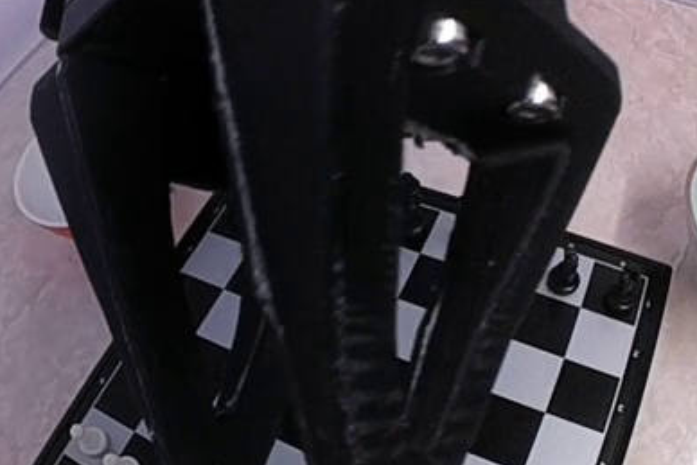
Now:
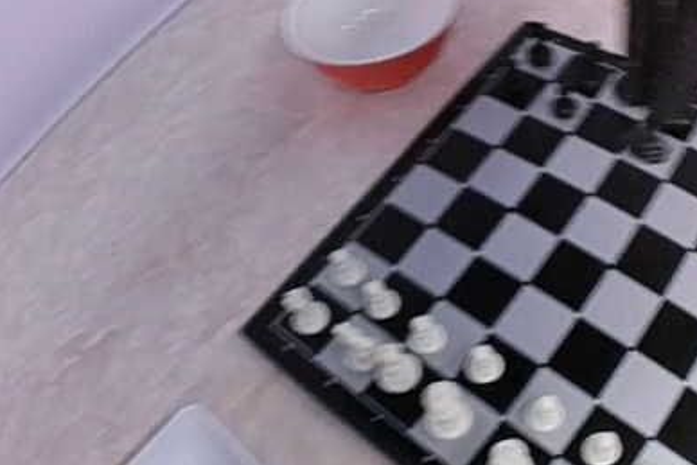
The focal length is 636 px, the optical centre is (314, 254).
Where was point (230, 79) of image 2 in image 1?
out of view
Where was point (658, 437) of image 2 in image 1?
out of view
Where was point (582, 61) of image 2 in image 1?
hidden
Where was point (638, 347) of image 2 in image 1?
out of view
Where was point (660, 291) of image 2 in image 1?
hidden
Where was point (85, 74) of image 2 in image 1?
out of view
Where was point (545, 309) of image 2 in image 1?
[282, 456]
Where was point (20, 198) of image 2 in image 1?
out of view
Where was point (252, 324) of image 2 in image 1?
out of view
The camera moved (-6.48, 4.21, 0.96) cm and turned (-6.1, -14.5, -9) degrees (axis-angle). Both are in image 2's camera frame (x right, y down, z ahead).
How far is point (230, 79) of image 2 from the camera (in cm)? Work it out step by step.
Match in image 1: out of view, so can't triangulate
Depth ≈ 48.2 cm
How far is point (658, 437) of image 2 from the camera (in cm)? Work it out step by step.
Match in image 1: out of view, so can't triangulate
Depth ≈ 24.9 cm
